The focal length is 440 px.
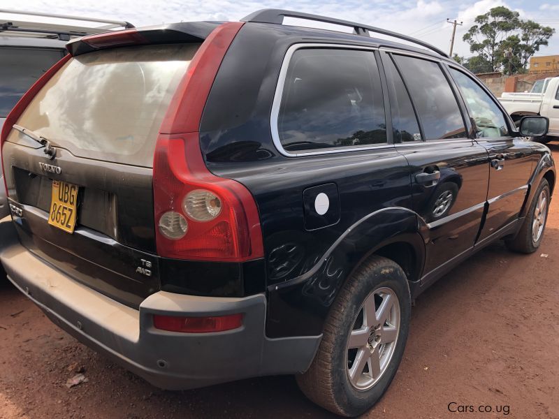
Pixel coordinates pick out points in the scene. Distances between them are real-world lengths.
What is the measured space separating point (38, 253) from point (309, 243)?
1.48 m

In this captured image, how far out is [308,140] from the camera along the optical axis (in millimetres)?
1962

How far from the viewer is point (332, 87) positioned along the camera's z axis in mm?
2164

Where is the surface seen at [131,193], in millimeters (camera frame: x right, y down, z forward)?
(-551, -59, 1657)

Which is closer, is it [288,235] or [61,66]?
[288,235]

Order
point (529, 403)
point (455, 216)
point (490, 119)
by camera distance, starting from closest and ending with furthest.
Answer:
1. point (529, 403)
2. point (455, 216)
3. point (490, 119)

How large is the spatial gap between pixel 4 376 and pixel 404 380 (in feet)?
7.28

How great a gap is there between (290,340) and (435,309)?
2.00m

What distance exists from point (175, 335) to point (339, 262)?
73cm

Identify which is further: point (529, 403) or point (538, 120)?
point (538, 120)

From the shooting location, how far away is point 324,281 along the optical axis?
5.95ft

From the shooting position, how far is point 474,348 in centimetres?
285

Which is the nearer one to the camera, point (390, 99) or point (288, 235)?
point (288, 235)

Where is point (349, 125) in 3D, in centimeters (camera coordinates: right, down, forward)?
(34, -42, 221)

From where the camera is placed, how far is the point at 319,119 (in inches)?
80.4

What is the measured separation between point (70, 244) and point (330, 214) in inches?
46.5

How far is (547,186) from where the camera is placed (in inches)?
182

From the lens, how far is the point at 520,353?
111 inches

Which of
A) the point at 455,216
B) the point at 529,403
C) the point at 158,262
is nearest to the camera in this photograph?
the point at 158,262

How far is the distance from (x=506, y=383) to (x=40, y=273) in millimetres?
2556

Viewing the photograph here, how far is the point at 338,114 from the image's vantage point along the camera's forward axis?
7.09 feet

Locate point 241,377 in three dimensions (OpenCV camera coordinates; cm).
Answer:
(-15, 65, 171)

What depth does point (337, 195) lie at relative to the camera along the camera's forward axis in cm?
187
